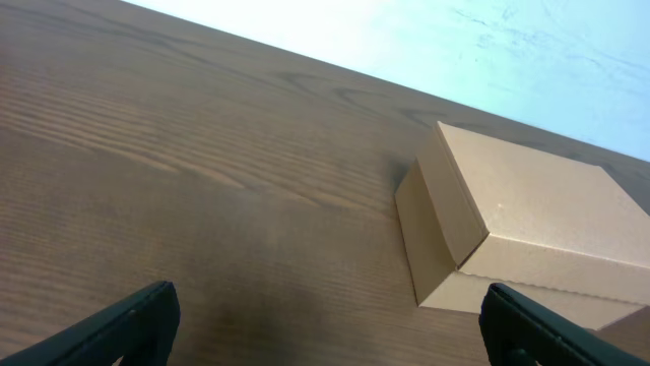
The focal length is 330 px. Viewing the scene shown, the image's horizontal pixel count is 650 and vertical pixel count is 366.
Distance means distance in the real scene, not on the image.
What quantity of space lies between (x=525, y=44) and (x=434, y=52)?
0.508 feet

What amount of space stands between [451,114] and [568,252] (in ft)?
1.313

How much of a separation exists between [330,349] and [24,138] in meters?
0.309

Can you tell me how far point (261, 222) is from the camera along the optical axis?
0.292m

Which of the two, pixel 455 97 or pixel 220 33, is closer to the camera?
pixel 220 33

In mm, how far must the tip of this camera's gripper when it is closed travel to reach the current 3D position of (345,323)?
168

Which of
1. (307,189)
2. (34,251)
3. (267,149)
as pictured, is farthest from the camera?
(267,149)

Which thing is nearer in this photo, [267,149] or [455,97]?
[267,149]

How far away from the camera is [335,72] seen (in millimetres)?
565

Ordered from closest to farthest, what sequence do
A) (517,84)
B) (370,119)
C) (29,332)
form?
(29,332)
(370,119)
(517,84)

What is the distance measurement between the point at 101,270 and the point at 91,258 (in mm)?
12

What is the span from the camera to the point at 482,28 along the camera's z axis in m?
0.546

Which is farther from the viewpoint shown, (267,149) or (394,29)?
(394,29)

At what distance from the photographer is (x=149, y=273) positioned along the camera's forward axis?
230 millimetres

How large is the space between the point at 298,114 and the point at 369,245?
0.210 meters

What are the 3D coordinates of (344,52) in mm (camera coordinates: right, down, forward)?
(29, -229, 575)

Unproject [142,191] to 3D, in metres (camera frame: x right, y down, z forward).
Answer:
(-0.157, 0.007, 0.278)

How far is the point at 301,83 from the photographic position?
1.635 ft

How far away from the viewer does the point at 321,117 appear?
0.447m

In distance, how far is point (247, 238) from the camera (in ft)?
0.903

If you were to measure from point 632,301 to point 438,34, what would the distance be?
1.491ft

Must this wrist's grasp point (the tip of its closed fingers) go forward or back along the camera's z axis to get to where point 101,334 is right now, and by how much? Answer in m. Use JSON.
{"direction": "back", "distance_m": 0.030}

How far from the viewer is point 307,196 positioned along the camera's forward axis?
1.083 ft

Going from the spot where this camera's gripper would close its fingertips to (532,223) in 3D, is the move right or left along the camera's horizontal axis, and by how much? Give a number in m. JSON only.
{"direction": "right", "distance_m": 0.145}

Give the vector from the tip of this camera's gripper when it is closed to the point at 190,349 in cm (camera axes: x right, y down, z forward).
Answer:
(-8.5, 7.0, 11.0)

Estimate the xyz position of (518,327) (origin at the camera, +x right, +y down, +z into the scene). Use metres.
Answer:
(0.045, 0.034, 0.077)

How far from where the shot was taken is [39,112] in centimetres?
30.7
